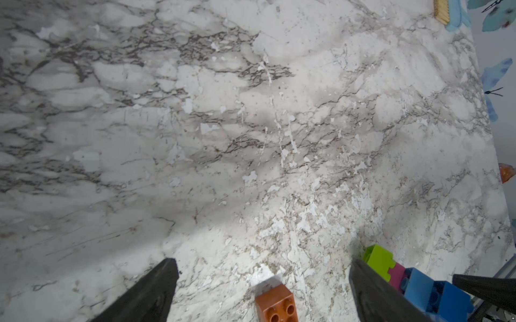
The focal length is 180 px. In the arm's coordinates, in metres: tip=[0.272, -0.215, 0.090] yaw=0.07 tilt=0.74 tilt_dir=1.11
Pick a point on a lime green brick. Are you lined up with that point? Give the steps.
Lime green brick: at (377, 257)
Spot straight below the gripper: (224, 235)
Gap right in the picture ≈ 0.161 m
Gap up in the picture ≈ -0.031 m
Picture right, in the arm's axes = (cos(yaw), sin(yaw)) = (cos(0.07), sin(0.07)) = (0.998, 0.070)
Picture up, in the arm's axes = (-sin(yaw), cos(yaw)) = (-0.070, 0.998)
Move = gap right * picture right + gap up * picture up = 0.161 * (0.998, 0.070) + (-0.031) * (-0.070, 0.998) = (0.163, -0.020) m
New position = tip + move = (0.272, -0.215) + (0.163, -0.020) = (0.435, -0.235) m
Distance to move = sqrt(0.163^2 + (-0.020)^2) = 0.164 m
Lined up (within 0.02 m)? 0.164 >= 0.02, so no
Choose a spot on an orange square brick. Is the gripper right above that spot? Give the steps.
Orange square brick: at (275, 302)
Spot straight below the gripper: (224, 235)
Gap right in the picture ≈ 0.042 m
Gap up in the picture ≈ -0.055 m
Picture right, in the arm's axes = (cos(yaw), sin(yaw)) = (cos(0.07), sin(0.07)) = (0.998, 0.070)
Picture up, in the arm's axes = (-sin(yaw), cos(yaw)) = (-0.070, 0.998)
Move = gap right * picture right + gap up * picture up = 0.042 * (0.998, 0.070) + (-0.055) * (-0.070, 0.998) = (0.046, -0.052) m
New position = tip + move = (0.272, -0.215) + (0.046, -0.052) = (0.318, -0.267) m
Distance to move = sqrt(0.046^2 + (-0.052)^2) = 0.069 m
Lined up (within 0.02 m)? 0.069 >= 0.02, so no
